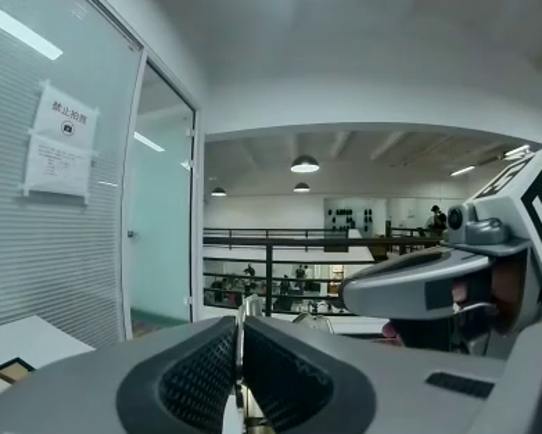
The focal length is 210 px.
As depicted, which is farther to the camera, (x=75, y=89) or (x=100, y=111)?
(x=100, y=111)

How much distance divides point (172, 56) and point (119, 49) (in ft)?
2.246

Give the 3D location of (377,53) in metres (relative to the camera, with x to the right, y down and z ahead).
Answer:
(1.302, -1.867, 1.986)

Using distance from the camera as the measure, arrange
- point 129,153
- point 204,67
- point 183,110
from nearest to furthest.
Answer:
point 129,153 → point 183,110 → point 204,67

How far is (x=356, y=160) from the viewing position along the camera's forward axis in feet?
14.548

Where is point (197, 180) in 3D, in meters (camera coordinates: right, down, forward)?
(-0.735, -0.369, 2.004)

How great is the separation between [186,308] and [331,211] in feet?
11.312

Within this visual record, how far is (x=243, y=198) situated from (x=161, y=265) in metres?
2.813

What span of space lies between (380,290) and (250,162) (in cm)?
457.5

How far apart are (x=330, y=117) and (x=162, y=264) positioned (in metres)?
2.312

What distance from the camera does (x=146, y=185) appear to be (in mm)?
1918

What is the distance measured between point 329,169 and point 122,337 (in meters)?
4.459

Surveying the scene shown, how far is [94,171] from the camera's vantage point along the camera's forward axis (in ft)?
2.660

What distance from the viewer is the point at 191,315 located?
1923 millimetres

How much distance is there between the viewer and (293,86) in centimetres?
211.1

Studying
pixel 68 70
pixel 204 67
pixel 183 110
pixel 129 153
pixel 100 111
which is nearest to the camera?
pixel 68 70

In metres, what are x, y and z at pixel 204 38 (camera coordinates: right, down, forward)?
(-0.720, -2.171, 1.974)

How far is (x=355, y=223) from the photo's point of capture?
14.407ft

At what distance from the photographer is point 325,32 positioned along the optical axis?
200.1cm

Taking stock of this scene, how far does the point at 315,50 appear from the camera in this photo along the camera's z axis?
2062mm

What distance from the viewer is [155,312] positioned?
76.82 inches

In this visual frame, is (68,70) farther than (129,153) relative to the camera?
No

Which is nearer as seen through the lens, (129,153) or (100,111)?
(100,111)
